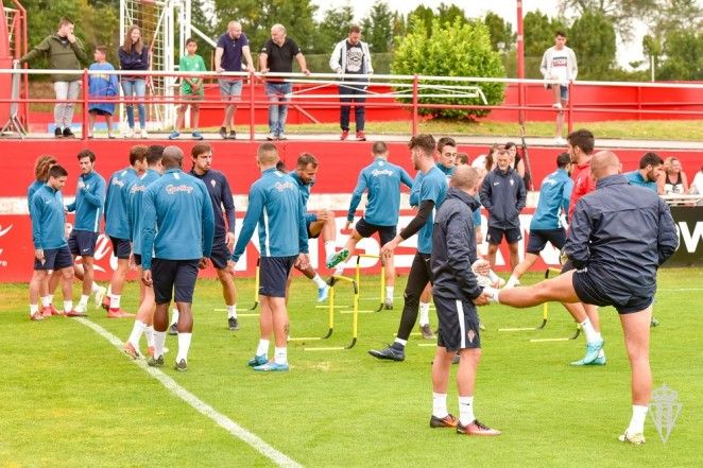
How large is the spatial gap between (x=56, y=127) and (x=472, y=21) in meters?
34.8

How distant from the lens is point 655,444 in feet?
33.9

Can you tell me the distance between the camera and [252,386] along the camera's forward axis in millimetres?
12891

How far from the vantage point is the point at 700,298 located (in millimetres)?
20594

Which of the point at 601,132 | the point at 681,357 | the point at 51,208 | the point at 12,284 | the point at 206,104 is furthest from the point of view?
the point at 601,132

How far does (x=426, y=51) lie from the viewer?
3309 cm

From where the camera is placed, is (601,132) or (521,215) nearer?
(521,215)

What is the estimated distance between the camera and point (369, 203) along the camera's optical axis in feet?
63.9

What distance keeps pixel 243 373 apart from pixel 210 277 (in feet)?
32.4

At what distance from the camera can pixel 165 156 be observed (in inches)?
531

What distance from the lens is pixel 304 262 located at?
14.3 meters

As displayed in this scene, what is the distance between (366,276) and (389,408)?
12.3 m

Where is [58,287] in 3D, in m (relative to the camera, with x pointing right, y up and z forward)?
(-4.73, -0.86, 22.05)

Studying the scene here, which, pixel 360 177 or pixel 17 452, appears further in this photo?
pixel 360 177

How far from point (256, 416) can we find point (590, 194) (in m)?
3.35

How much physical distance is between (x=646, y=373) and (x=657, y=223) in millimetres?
1135

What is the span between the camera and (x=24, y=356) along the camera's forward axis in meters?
14.9

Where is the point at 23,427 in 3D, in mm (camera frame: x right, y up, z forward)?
(-2644, -1560, 11016)

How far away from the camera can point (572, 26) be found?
6288 cm

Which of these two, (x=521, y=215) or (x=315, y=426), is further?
(x=521, y=215)

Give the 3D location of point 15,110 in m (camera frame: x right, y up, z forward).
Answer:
(-6.00, 2.20, 24.38)

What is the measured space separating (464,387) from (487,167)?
11663mm

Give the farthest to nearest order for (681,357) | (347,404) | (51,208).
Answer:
(51,208), (681,357), (347,404)
